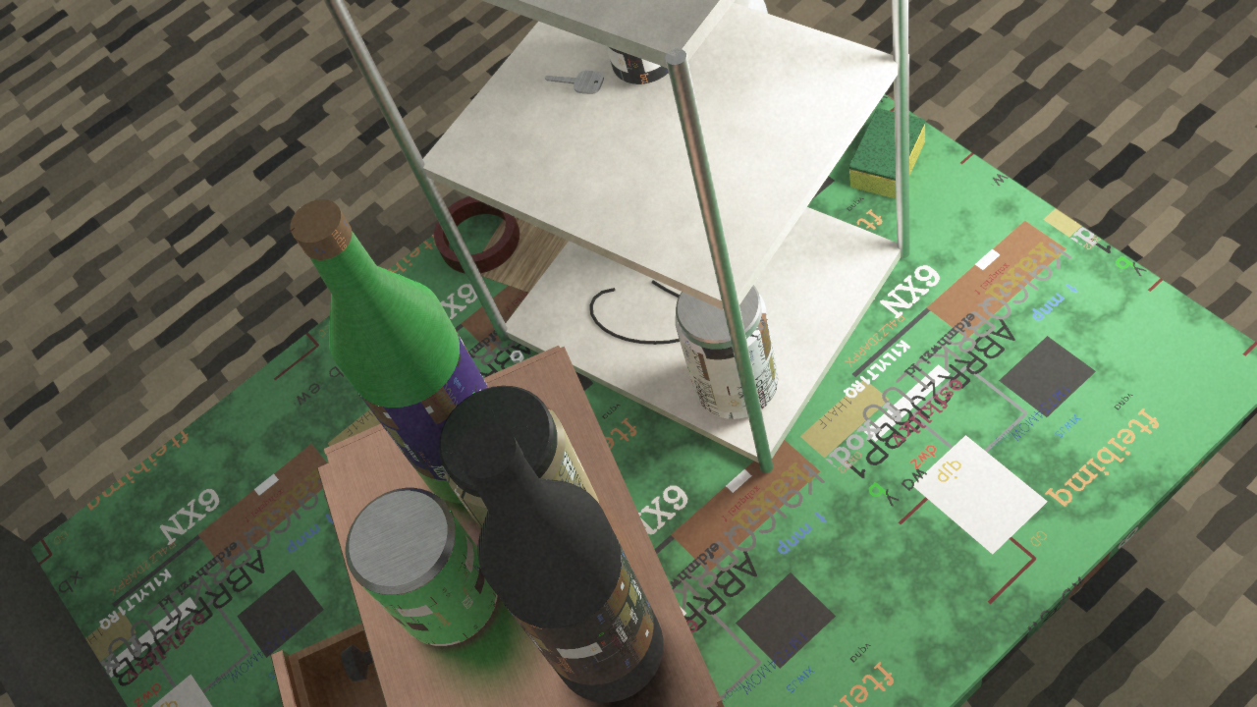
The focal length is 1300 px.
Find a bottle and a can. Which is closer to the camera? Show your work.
Bottle: pixel (561, 571), depth ≈ 70.0 cm
Can: pixel (420, 567), depth ≈ 82.2 cm
Compare the depths: 70.0 < 82.2
Closer to the camera: bottle
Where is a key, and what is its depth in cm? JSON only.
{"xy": [581, 81], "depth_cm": 121.8}
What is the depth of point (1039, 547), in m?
1.23
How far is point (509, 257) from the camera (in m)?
1.52
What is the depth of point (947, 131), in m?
2.36
